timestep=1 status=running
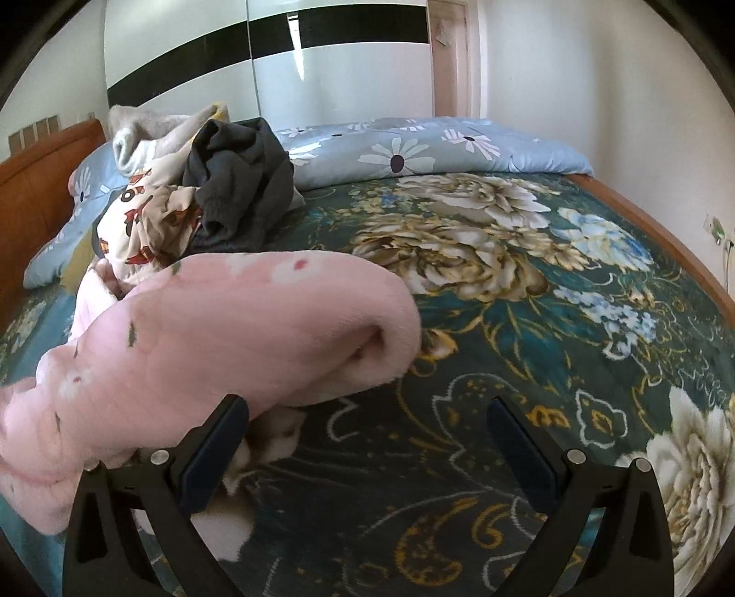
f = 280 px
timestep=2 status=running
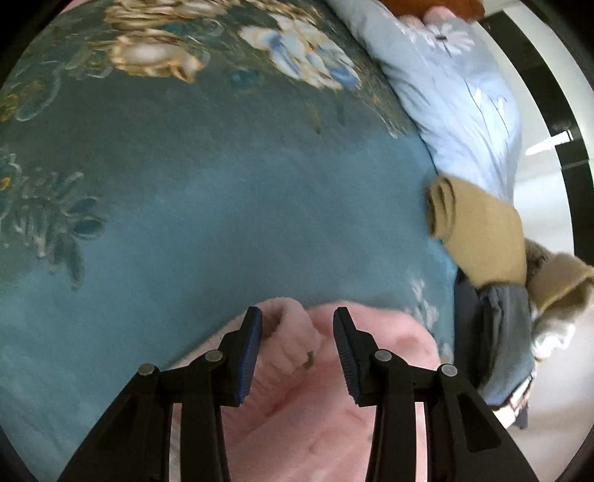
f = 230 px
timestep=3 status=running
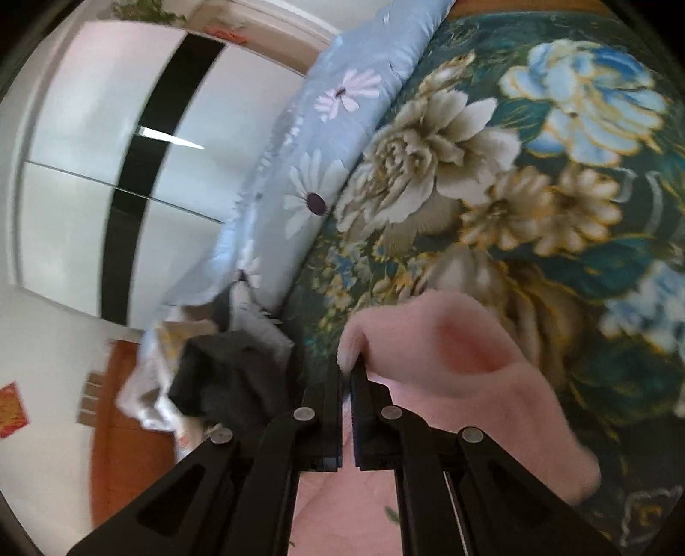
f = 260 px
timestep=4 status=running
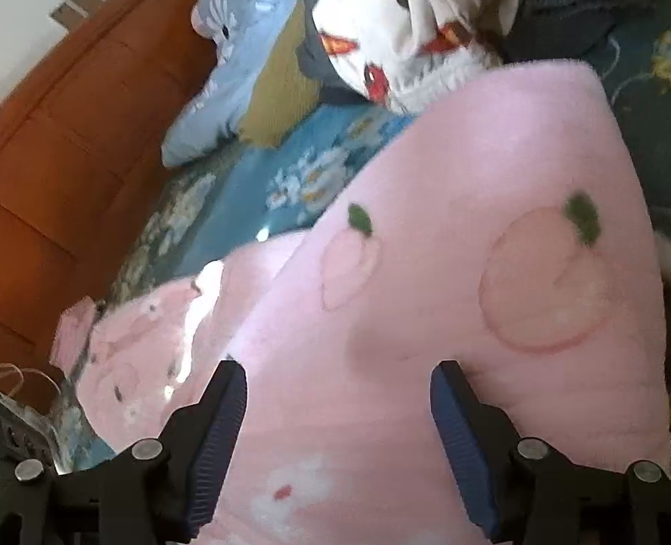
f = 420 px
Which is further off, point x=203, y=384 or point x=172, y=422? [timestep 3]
point x=172, y=422
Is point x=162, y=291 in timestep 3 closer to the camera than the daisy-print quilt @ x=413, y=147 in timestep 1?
no
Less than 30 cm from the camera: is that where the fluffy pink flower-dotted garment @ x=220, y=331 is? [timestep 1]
yes
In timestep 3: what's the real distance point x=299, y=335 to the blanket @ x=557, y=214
36.3 cm
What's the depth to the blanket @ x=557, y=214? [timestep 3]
13.7 cm
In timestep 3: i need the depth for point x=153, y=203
120.7 cm
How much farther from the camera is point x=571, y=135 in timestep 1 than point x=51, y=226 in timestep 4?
47.8 cm
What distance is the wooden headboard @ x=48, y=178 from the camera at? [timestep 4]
90.6 cm
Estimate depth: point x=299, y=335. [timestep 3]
39.8 cm
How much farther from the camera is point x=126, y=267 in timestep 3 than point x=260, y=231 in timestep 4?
84.8 cm
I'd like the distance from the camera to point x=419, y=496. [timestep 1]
13.2 cm
